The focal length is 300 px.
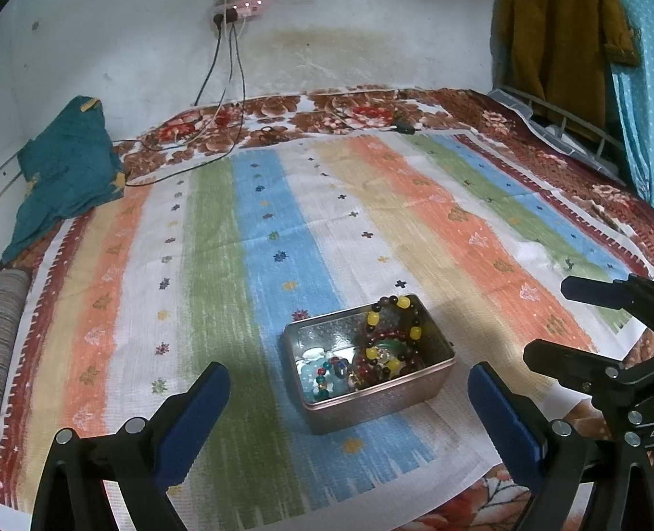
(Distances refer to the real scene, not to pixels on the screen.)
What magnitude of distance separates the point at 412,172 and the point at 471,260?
1.002 ft

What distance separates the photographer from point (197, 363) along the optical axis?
0.307 meters

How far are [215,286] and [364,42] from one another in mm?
1062

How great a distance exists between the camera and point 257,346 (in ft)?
1.079

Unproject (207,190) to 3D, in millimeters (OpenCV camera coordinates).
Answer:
(-271, -172, 614)

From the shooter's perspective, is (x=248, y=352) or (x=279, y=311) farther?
(x=279, y=311)

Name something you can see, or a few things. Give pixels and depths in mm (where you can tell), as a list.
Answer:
- striped pastel woven cloth (266, 235): 486 mm
- dark-and-yellow bead bracelet (393, 319)
- open rectangular silver metal tin (382, 407): 246 mm

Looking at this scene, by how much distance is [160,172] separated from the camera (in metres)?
0.716

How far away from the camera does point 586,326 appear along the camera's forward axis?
0.311 metres

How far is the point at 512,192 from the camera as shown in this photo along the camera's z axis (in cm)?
61.5

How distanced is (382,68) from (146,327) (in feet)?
3.874

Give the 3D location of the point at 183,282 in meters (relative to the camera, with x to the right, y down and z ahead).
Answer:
(-0.216, 0.023, 0.406)

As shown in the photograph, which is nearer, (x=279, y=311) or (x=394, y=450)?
(x=394, y=450)

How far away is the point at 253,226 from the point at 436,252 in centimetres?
31.3

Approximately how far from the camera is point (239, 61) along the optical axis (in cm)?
83.9

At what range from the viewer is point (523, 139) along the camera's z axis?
2.985 ft

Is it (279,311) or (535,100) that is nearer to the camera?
(279,311)

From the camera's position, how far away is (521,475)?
5.2cm
